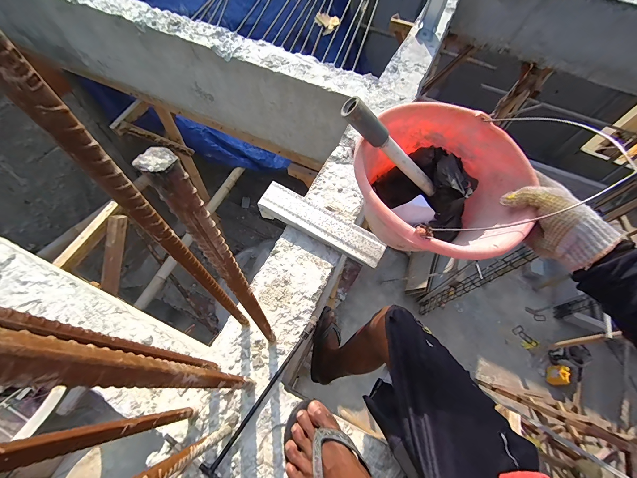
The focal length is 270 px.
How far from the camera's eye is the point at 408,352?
0.491m

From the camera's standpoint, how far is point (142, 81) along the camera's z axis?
1.321 m

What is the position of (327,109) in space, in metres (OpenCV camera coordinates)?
(0.033, -0.473, 0.993)

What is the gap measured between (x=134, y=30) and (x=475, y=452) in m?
1.594

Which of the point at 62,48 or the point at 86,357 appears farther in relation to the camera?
the point at 62,48

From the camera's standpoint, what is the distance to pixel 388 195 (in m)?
0.498

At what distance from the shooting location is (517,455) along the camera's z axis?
40.9cm

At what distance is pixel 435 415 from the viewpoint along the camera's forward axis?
37.8cm

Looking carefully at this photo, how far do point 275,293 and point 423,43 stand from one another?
121.2 centimetres

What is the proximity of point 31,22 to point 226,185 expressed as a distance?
134.8cm

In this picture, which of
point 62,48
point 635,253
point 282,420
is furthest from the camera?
point 62,48

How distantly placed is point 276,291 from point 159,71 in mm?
1223

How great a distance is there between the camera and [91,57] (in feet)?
4.375

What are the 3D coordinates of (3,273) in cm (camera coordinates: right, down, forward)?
(-67.5, 7.3, 58.3)

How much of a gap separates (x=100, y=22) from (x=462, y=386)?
5.678ft

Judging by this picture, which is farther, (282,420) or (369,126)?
(282,420)

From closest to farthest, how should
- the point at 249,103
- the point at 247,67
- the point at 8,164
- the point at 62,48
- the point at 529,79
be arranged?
the point at 247,67 < the point at 249,103 < the point at 62,48 < the point at 8,164 < the point at 529,79

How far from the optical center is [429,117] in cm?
40.9

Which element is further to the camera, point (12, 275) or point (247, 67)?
point (247, 67)

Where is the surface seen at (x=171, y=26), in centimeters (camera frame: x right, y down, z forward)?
(-55.7, -80.7, 103.3)

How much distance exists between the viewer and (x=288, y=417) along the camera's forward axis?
18.97 inches

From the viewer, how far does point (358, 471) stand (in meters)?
0.404

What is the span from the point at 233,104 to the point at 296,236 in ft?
2.740
